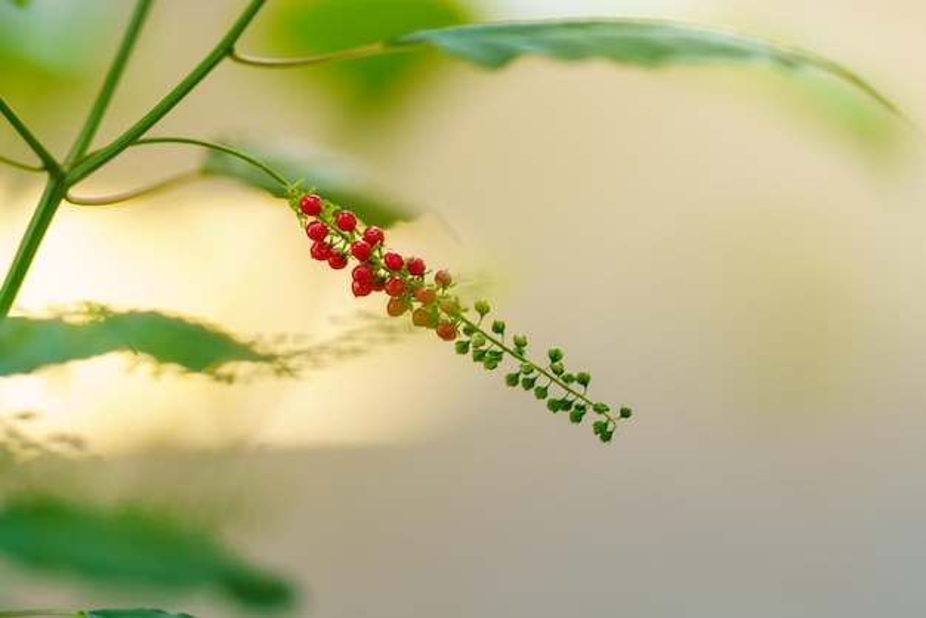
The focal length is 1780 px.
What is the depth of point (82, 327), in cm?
30.9
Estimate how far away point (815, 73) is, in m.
0.310
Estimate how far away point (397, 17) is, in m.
0.410
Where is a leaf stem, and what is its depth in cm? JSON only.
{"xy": [311, 59], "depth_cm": 36.7}
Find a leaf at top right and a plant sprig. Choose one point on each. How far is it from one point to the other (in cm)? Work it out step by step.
Leaf at top right: at (620, 46), depth ≈ 31.0 cm
Plant sprig: at (444, 309), depth ≈ 26.7 cm
Gap across the image ≈ 5.5 cm
Depth gap = 31.0 - 26.7 = 4.3 cm
Distance = sqrt(gap across the image^2 + depth gap^2) = sqrt(5.5^2 + 4.3^2) = 7.0 cm
